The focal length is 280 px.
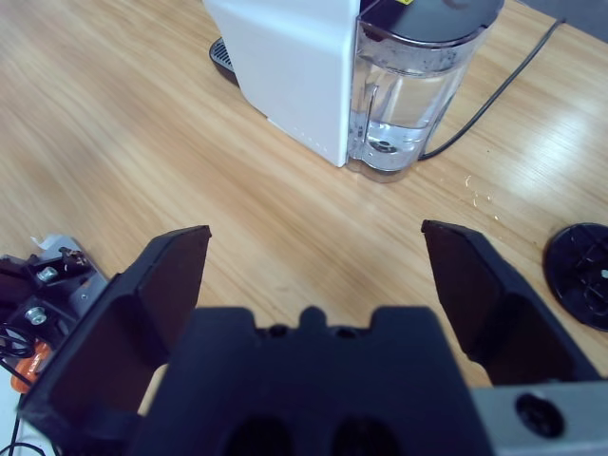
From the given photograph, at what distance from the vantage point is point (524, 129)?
0.34 m

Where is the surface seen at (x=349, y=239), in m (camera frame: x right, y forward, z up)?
(0.041, 0.308, 0.002)

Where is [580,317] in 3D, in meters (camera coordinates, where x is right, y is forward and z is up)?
(0.253, 0.259, -0.072)

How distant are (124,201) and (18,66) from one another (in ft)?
1.29

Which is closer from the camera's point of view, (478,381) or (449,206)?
(478,381)

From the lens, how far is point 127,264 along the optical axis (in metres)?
0.31

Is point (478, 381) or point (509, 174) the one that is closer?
point (478, 381)

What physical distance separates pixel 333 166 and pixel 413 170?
0.310ft

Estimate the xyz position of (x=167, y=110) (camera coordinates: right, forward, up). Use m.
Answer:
(-0.201, 0.392, 0.182)

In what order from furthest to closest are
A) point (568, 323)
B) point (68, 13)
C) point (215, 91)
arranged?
point (68, 13) → point (215, 91) → point (568, 323)

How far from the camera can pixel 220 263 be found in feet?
1.01

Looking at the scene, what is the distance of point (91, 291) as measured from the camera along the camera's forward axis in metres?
0.29

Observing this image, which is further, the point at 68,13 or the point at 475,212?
the point at 68,13

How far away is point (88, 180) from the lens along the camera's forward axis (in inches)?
14.13

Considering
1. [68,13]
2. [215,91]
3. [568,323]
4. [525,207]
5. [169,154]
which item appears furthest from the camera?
[68,13]

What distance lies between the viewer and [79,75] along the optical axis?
1.417 feet

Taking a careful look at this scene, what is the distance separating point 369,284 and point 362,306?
0.02 meters

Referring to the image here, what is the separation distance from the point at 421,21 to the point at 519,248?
0.779 feet

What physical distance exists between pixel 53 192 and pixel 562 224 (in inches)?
23.85

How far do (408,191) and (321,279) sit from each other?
0.14 meters

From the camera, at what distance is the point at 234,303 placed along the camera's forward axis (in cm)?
29.3

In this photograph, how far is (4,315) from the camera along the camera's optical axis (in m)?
0.25

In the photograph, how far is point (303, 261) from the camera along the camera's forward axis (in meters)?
0.30
